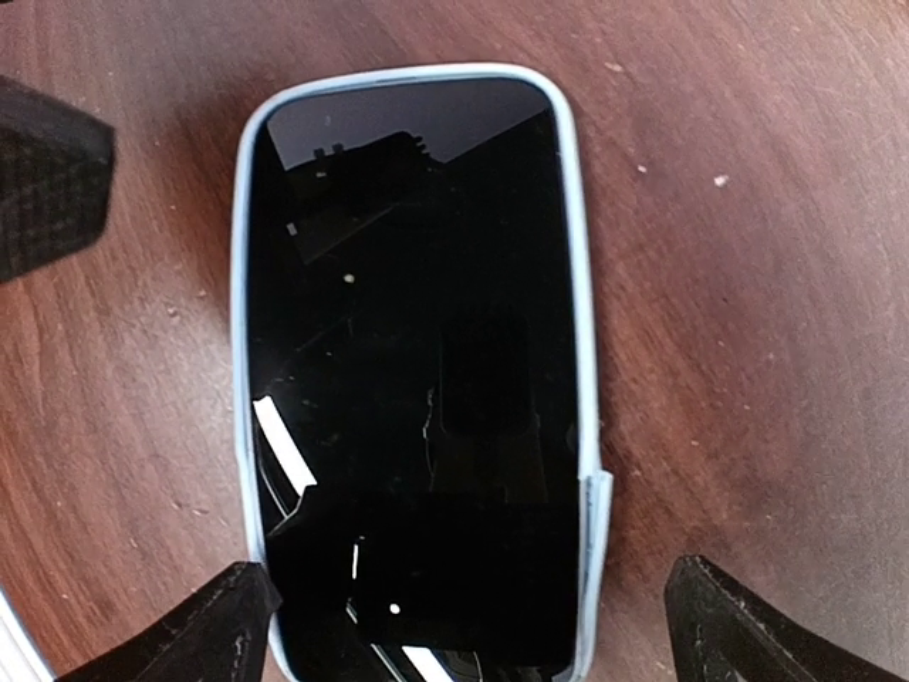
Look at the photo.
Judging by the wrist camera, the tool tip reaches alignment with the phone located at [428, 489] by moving up.
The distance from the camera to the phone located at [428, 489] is 4 in.
